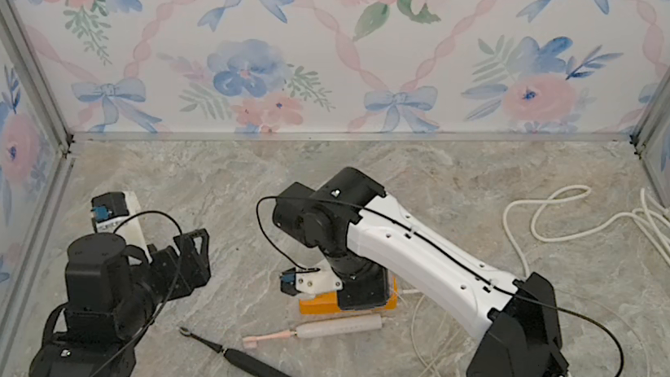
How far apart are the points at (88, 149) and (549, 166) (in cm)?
91.6
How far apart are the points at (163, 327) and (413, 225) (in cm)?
50.5
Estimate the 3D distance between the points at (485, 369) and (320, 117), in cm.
72.8
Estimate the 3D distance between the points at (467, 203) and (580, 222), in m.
0.201
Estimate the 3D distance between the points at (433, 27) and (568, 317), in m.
0.541
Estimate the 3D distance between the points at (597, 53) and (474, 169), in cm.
30.4
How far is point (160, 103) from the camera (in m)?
1.212
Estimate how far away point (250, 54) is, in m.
1.115
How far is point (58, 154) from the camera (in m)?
1.268
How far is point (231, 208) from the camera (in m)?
1.120
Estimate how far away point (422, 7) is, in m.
1.049
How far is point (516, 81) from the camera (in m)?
1.164
